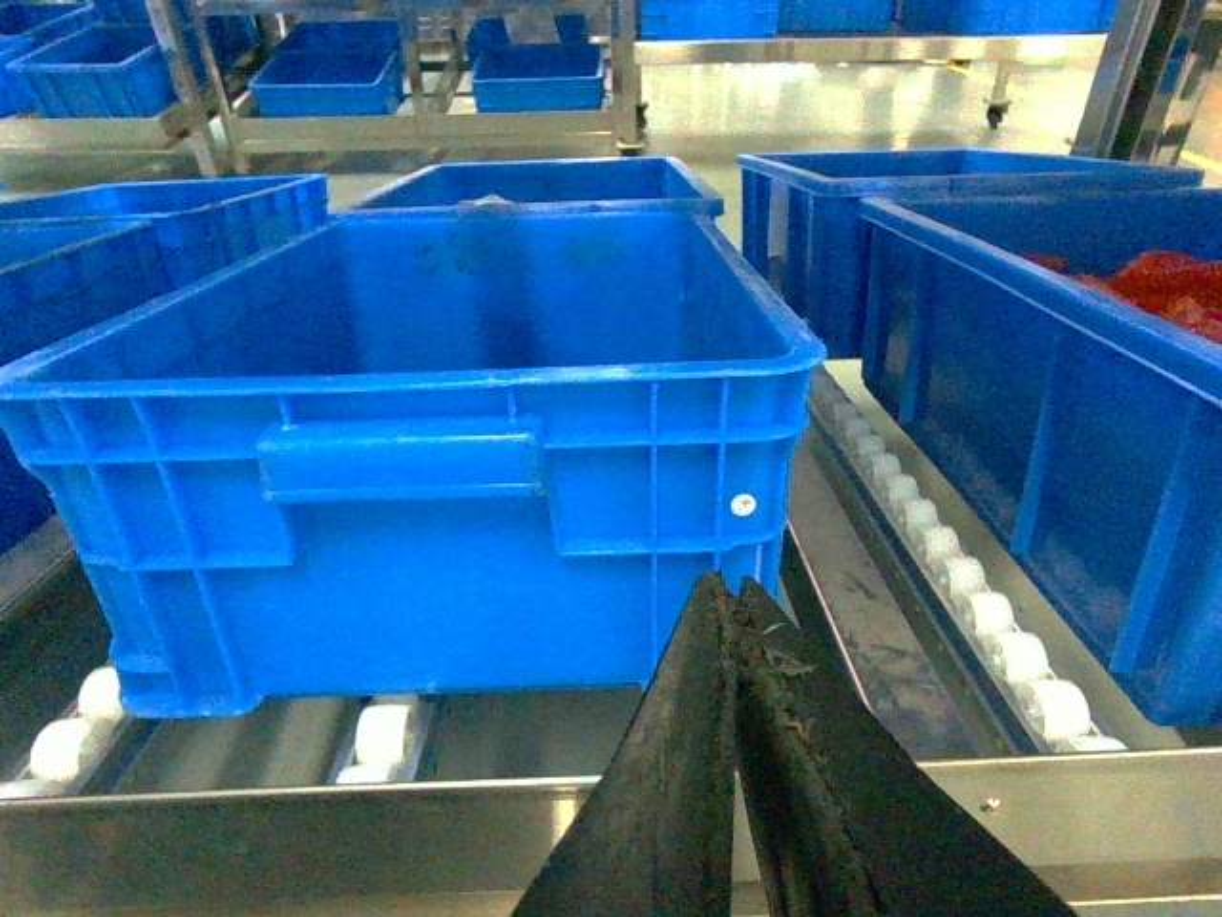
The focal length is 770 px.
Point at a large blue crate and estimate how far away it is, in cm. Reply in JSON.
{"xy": [417, 449], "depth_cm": 27.3}
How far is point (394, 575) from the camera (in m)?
0.305
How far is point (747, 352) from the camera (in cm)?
38.0
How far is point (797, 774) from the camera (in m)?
0.068
